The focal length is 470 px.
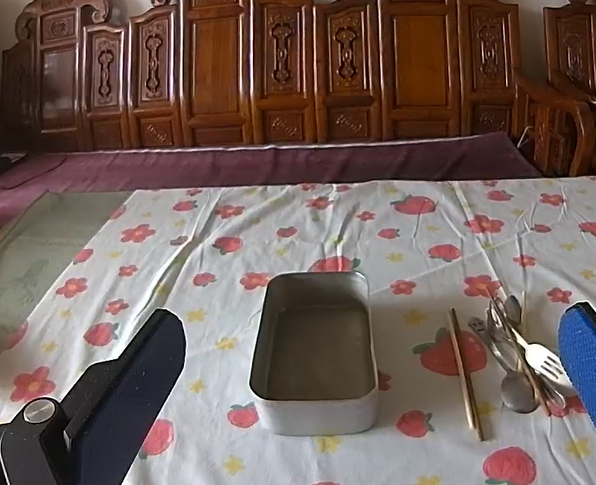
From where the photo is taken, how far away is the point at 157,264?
73.1 centimetres

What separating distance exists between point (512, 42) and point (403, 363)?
4.251 feet

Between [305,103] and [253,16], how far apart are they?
1.172 feet

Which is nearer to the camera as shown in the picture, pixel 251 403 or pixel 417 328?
pixel 251 403

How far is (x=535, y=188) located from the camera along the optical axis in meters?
0.839

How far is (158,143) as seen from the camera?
1.637m

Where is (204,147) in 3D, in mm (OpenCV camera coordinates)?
(-333, -325, 1596)

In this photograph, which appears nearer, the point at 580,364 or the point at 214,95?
the point at 580,364

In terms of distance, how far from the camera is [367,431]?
0.429m

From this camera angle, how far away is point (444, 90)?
142.0 centimetres

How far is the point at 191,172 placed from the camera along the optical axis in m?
1.381

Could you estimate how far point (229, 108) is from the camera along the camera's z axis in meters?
1.558

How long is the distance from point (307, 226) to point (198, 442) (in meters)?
0.449

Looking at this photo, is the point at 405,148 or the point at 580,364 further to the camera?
the point at 405,148

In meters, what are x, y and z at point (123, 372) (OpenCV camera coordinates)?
(-0.038, 0.029, 0.094)

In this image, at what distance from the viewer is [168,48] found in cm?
153.3

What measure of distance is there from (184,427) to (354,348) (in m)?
0.215

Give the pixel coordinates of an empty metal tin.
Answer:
(315, 361)
